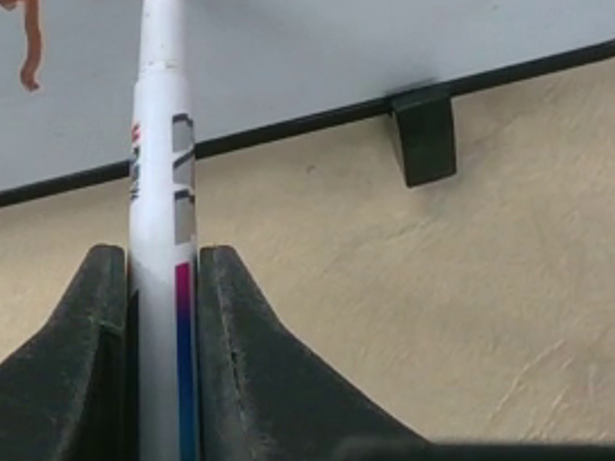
Given point (x=257, y=5) and point (x=150, y=1), return the one closer to the camera.
=> point (x=150, y=1)
Please estimate how far point (x=257, y=5) lies from point (x=352, y=157). Measure in centimeters. Leave out the unit.
=> 7
depth of point (x=268, y=42)
Measure in centimeters. Leave out the unit.
=> 22
